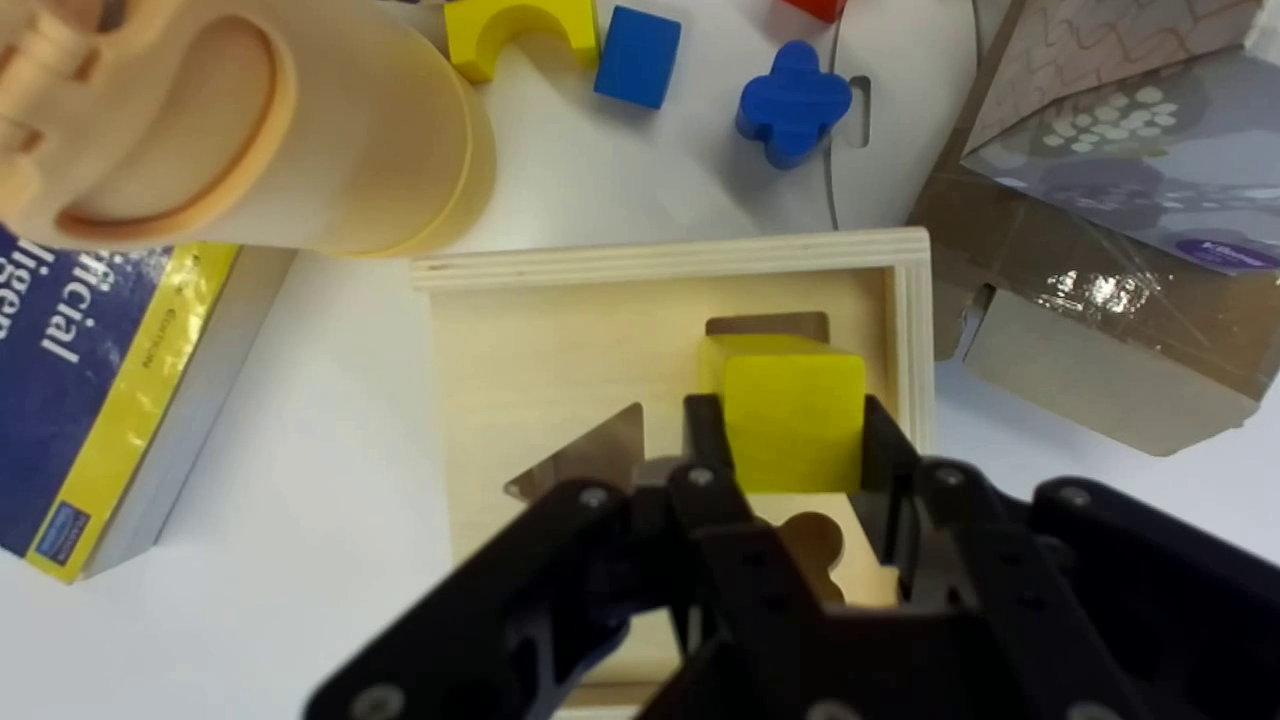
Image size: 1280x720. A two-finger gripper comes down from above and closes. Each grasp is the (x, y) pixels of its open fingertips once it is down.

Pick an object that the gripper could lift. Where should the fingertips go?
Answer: [[735, 165], [834, 68]]

